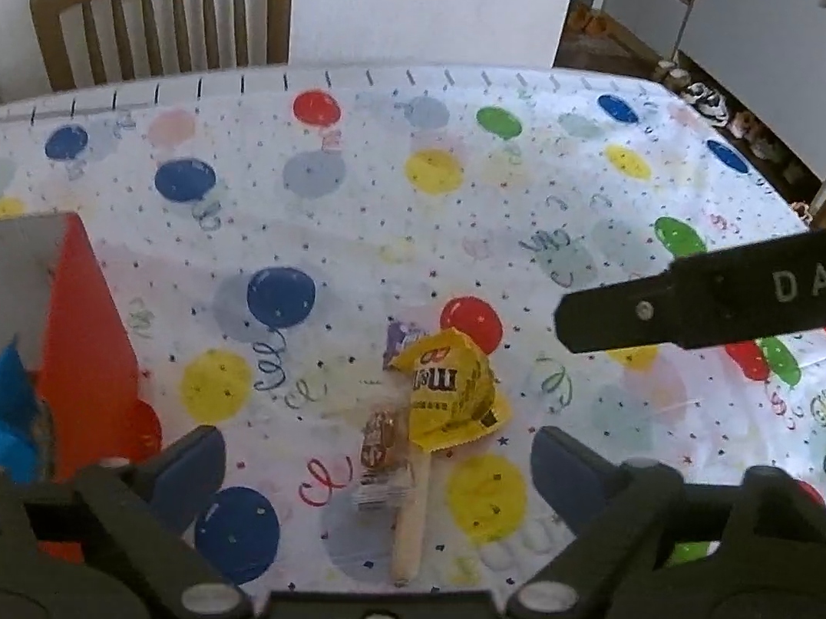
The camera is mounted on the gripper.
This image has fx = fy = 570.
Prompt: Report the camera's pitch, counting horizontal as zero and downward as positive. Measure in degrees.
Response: 50°.

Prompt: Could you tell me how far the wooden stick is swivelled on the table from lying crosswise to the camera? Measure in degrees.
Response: 86°.

